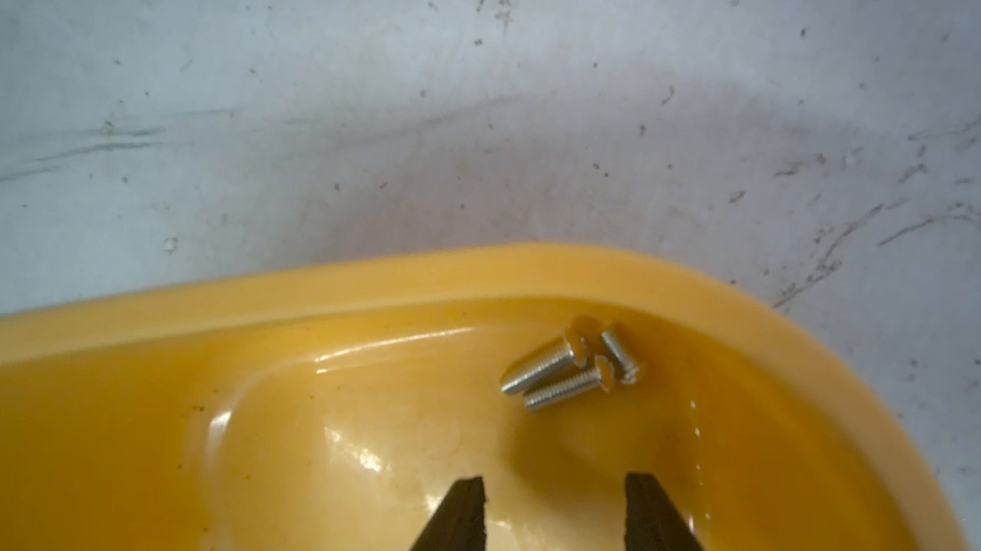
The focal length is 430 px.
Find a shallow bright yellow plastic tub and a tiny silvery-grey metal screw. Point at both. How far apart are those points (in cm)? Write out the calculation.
Shallow bright yellow plastic tub: pixel (215, 446), depth ≈ 11.7 cm
Tiny silvery-grey metal screw: pixel (597, 378), depth ≈ 10.9 cm
Offset in the image plane ≈ 10.6 cm
Depth offset = 11.7 − 10.9 = 0.8 cm
Distance = √(offset in the image plane² + depth offset²) = √(10.6² + 0.8²) = 10.6 cm
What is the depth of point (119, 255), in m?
0.121
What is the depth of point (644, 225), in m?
0.113
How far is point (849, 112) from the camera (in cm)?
10.9
